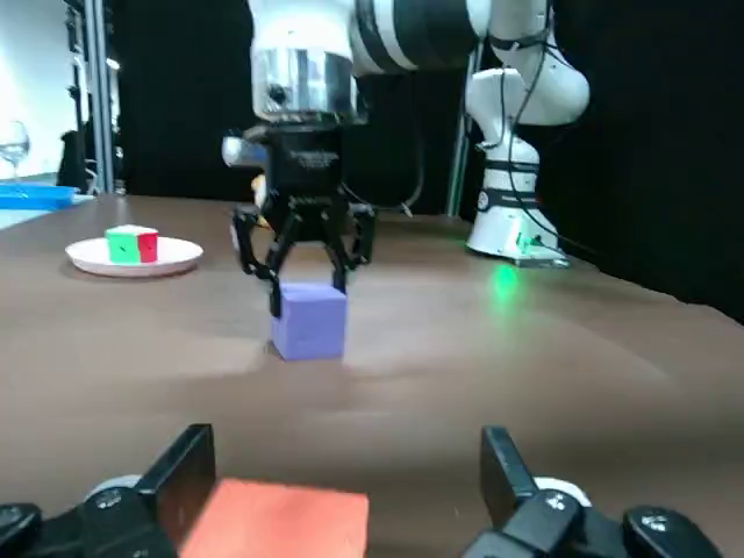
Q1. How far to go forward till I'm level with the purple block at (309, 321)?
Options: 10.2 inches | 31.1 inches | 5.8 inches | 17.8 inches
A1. 10.2 inches

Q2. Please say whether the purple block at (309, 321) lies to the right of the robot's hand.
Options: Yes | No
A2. No

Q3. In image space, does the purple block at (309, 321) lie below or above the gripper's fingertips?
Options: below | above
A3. above

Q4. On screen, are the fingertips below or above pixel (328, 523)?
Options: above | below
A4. above

